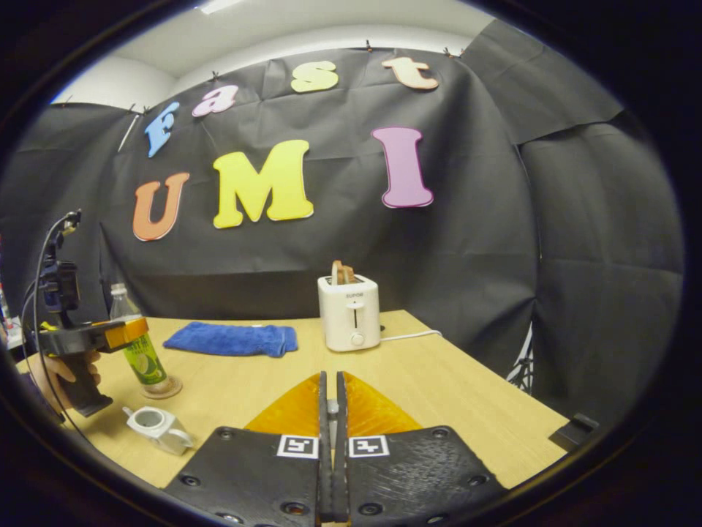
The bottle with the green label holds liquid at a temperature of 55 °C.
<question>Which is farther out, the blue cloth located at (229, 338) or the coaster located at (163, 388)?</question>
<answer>the blue cloth</answer>
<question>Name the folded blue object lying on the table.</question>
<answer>A cloth or towel</answer>
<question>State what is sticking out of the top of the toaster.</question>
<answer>Slices of bread are in the toaster.</answer>
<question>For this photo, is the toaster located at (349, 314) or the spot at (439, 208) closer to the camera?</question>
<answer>the toaster located at (349, 314)</answer>
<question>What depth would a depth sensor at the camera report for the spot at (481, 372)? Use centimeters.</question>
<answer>roughly 35 centimeters</answer>
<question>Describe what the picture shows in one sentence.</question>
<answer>A gripper faces a wooden table with a white toaster, a folded blue cloth, a bottle and a small white pot, in front of a black backdrop decorated with colourful letters.</answer>
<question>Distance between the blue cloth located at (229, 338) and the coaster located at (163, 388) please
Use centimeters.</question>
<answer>roughly 28 centimeters</answer>
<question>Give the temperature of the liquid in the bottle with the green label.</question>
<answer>55 °C</answer>
